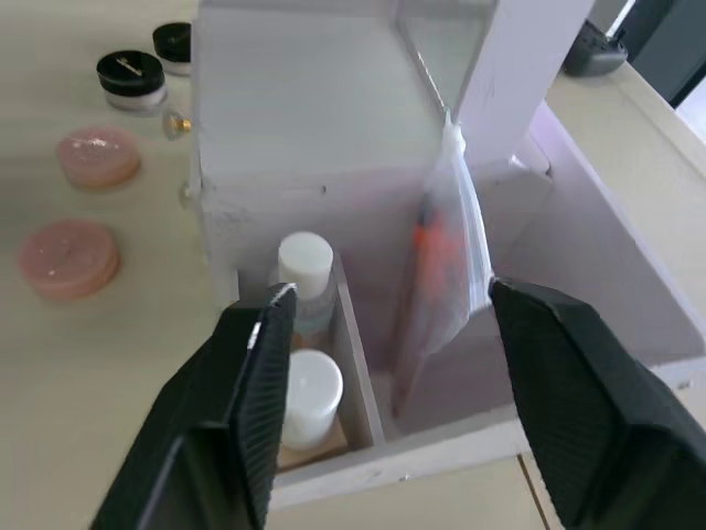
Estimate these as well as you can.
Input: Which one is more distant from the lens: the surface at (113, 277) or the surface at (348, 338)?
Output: That would be the surface at (113, 277).
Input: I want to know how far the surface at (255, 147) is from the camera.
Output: The depth is 7.8 inches.
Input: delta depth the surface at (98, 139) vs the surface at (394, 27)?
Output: Roughly 1.9 inches.
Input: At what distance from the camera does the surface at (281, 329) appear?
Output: 3.4 inches.
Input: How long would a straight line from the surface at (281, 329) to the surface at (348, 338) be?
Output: Roughly 4.3 inches.
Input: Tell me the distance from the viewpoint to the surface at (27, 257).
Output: Close to 10.4 inches.
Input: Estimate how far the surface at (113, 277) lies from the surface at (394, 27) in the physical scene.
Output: My estimate is 9.6 inches.
